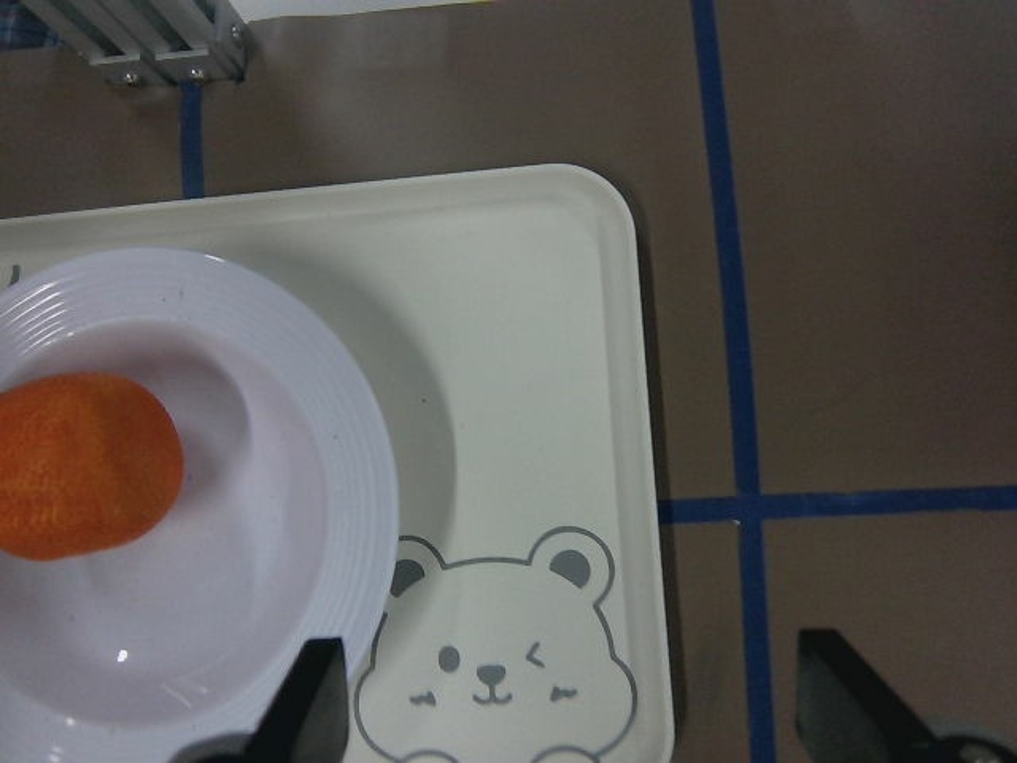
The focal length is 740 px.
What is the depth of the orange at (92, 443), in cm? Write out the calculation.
Real size ≈ 6.5 cm
Edges: (92, 372), (92, 550)
Size in pixels = 550 − 372 = 178 px
Distance = focal length × real size ÷ size in pixels = 740 × 6.5 ÷ 178 = 27.0 cm
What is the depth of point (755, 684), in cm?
29.2
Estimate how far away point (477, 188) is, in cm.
32.1
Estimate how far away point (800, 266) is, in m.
0.308
